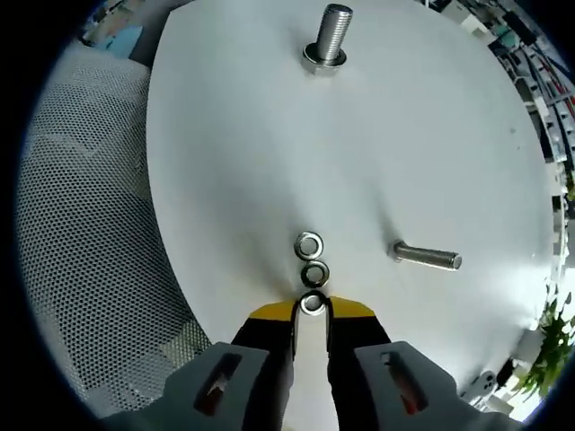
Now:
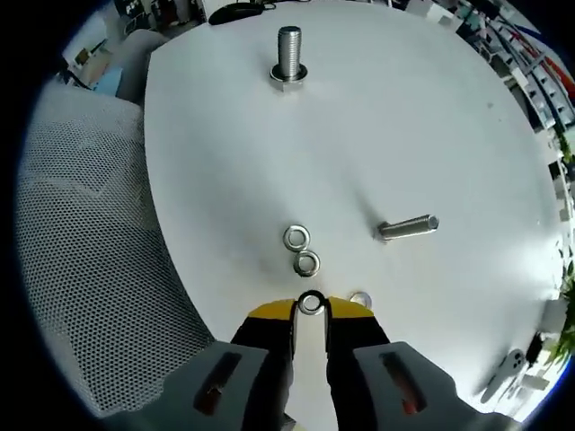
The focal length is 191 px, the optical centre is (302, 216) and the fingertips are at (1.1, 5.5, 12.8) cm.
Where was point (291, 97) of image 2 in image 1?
[323, 84]
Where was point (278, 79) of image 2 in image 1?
[312, 60]
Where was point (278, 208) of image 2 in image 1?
[293, 210]
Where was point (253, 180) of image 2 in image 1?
[268, 173]
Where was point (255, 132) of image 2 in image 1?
[277, 117]
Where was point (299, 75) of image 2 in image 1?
[336, 61]
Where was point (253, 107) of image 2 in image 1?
[278, 87]
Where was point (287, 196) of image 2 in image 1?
[304, 197]
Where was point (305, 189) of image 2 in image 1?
[326, 192]
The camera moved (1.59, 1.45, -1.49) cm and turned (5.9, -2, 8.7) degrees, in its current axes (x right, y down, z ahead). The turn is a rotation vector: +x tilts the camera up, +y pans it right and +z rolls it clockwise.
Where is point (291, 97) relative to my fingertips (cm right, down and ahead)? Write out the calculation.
Match in image 1: (323, 84)
Lens distortion: too large to triangulate
Depth by eye ≈ 15.3 cm
Right of the camera ≈ -1.1 cm
Down from the camera ≈ -11.1 cm
Offset = (right, down, depth) − fingertips = (-1.1, -11.1, 15.3) − (1.1, 5.5, 12.8) = (-2.2, -16.6, 2.5) cm
Between the fingers? no
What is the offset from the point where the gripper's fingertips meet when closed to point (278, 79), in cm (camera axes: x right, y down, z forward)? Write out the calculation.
Match in image 1: (312, 60)
Lens distortion: too large to triangulate
Depth by eye ≈ 14.0 cm
Right of the camera ≈ -2.2 cm
Down from the camera ≈ -12.5 cm
Offset = (right, down, depth) − fingertips = (-2.2, -12.5, 14.0) − (1.1, 5.5, 12.8) = (-3.3, -18.0, 1.2) cm
Between the fingers? no
